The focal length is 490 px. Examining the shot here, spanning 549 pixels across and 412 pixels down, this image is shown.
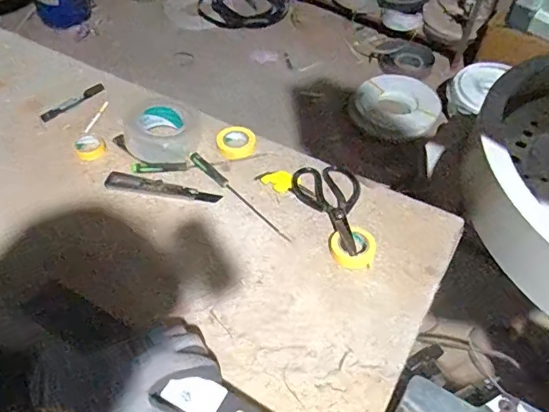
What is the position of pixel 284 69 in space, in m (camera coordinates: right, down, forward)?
(0.051, -0.726, 2.608)

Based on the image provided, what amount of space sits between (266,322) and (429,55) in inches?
90.25

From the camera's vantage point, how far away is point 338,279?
67.4 centimetres

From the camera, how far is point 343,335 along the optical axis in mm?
620

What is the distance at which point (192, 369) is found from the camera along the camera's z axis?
0.498 metres

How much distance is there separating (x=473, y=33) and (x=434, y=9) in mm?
285

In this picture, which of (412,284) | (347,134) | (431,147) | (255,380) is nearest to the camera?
(255,380)

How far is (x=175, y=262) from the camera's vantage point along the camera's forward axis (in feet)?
2.299

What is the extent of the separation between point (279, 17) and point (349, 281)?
7.836 feet

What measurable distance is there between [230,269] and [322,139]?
5.953 feet

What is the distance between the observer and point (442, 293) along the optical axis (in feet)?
5.582

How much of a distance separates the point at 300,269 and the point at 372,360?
0.157 meters

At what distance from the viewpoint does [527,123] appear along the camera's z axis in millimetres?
887

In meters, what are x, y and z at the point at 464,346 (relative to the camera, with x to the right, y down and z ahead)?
(0.584, 0.431, 1.503)

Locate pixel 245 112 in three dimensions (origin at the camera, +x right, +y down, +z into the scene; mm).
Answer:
(-147, -482, 2522)

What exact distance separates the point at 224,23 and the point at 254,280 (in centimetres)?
240.1

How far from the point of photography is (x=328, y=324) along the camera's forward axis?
62.9 cm

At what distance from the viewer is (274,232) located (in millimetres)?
732

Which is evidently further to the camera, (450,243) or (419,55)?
(419,55)

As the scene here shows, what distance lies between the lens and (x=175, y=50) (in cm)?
271.6

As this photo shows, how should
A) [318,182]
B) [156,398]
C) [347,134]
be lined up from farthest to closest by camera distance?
[347,134] → [318,182] → [156,398]

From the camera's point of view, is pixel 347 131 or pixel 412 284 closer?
pixel 412 284
